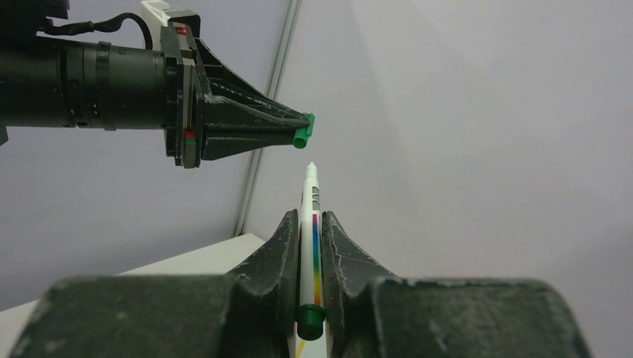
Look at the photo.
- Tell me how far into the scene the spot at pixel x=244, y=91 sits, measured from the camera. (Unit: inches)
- Approx. 10.1 inches
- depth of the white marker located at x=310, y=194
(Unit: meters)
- Approx. 0.158 meters
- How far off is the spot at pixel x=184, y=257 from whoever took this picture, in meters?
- Approx. 0.783 meters
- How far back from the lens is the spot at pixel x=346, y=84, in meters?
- Approx. 0.841 meters
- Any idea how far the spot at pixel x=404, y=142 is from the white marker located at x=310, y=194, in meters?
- Approx. 0.662 meters
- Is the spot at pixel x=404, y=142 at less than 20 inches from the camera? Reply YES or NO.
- NO
